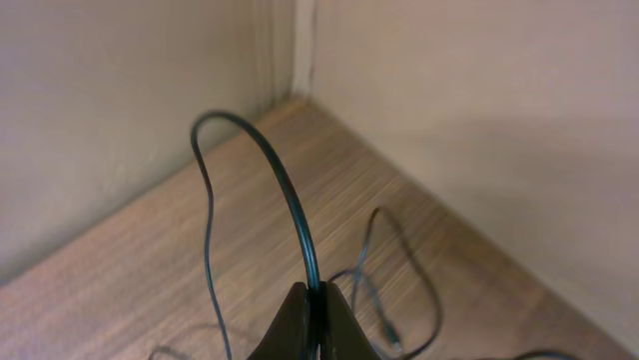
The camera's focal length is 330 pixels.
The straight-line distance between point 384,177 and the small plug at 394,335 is 18.1 cm.
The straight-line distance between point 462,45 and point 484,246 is 22.5 cm.
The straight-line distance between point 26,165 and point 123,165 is 8.3 cm.
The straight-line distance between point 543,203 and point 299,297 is 29.7 cm.
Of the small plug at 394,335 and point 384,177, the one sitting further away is point 384,177.
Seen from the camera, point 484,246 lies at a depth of 36.7 cm.
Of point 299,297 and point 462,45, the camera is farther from point 462,45.
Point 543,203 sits 29.0 cm from the camera.
